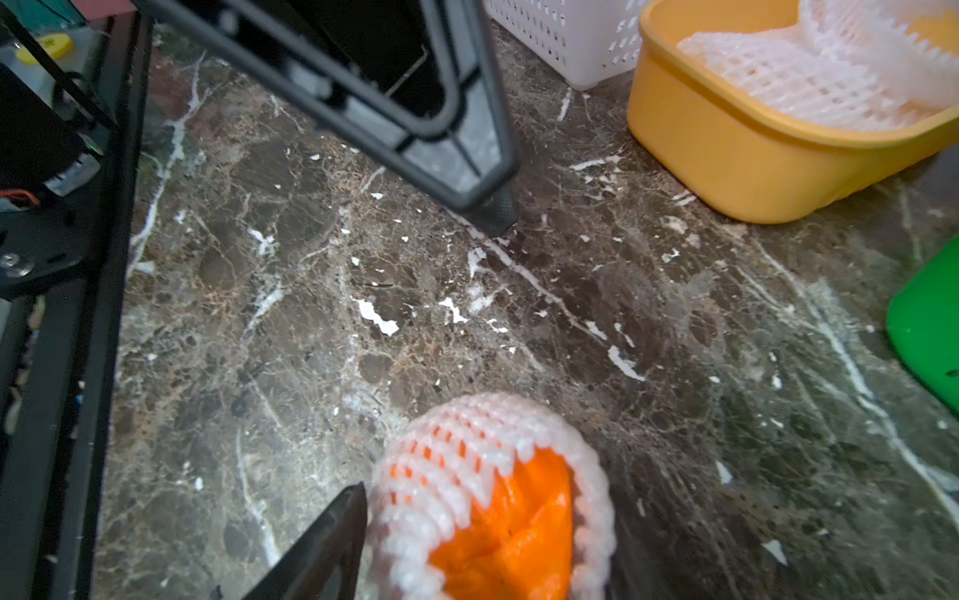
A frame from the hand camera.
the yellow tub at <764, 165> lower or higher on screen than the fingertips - higher
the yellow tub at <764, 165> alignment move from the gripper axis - 15.0cm right; 7.2cm up
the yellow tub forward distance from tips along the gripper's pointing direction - 12.7cm
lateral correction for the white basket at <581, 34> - right
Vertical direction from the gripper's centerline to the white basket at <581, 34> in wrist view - up
